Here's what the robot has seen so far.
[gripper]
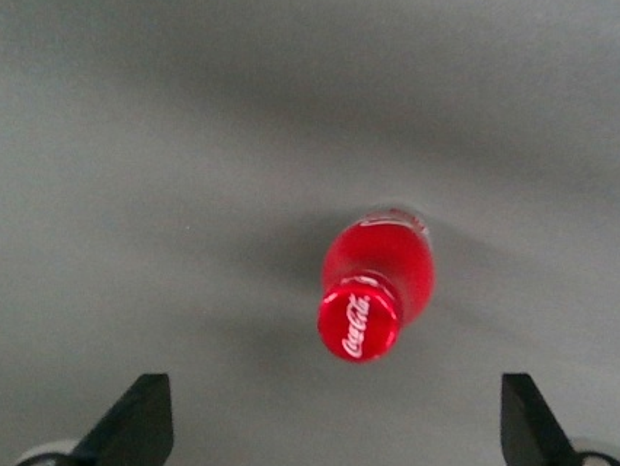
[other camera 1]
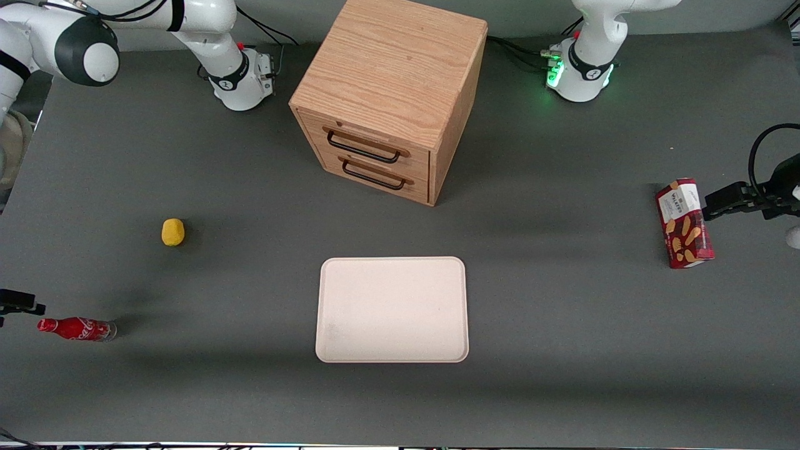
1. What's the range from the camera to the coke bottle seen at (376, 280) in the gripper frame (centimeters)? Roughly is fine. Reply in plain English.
18 cm or so.
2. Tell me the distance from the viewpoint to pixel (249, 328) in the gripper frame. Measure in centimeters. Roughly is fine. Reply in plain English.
About 38 cm.
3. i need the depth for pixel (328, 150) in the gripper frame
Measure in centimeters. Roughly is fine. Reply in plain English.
Approximately 36 cm.
